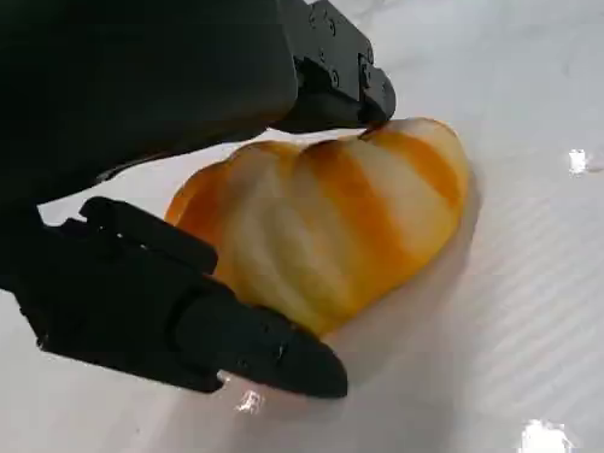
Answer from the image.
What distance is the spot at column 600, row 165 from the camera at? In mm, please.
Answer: The range from the camera to the spot at column 600, row 165 is 143 mm.
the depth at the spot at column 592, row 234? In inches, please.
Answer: The range from the camera to the spot at column 592, row 234 is 5.0 in.
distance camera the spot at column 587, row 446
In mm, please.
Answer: From the viewpoint of this photo, the spot at column 587, row 446 is 94 mm away.
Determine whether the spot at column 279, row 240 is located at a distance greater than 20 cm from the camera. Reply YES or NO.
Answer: NO
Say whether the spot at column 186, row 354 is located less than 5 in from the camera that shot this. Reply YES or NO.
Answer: YES
